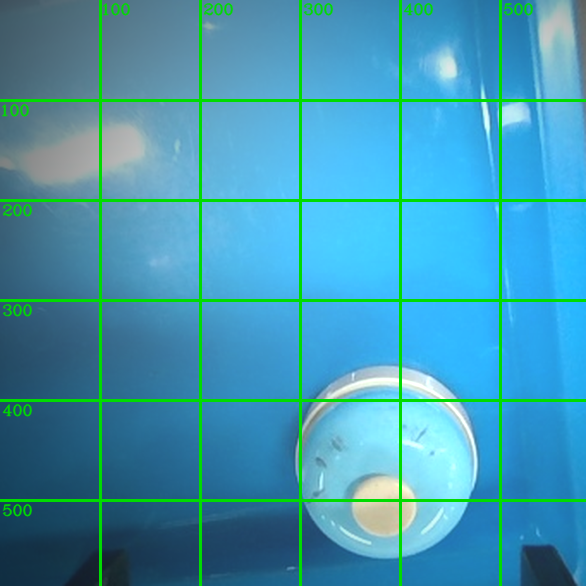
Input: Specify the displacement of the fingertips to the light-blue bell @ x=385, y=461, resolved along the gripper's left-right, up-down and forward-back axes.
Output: The gripper-frame move from the fingertips to the light-blue bell @ x=385, y=461 is 2 cm to the right, 1 cm up and 5 cm forward.
